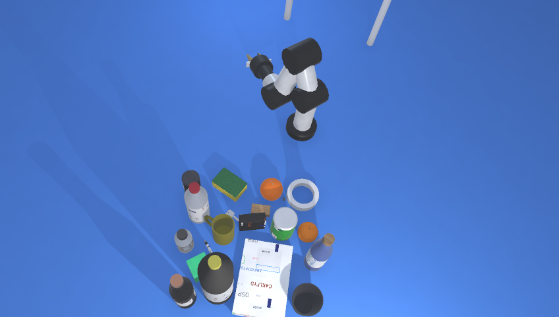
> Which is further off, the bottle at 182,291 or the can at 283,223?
the can
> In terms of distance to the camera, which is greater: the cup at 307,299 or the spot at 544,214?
the spot at 544,214
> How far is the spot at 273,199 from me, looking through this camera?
128.8 cm
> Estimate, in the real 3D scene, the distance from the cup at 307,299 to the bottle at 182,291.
38.5 cm
